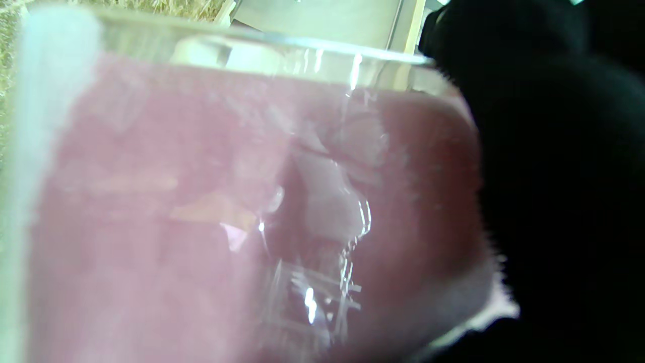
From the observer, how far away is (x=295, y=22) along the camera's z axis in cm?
71.8

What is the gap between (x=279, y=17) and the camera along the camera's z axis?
2.345 ft

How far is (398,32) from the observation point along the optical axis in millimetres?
727

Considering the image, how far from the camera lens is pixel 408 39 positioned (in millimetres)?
722

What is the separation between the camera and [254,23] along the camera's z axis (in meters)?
0.699

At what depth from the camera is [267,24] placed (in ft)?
2.305

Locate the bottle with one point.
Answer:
(243, 213)

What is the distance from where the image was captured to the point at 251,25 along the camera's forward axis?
2.283 ft
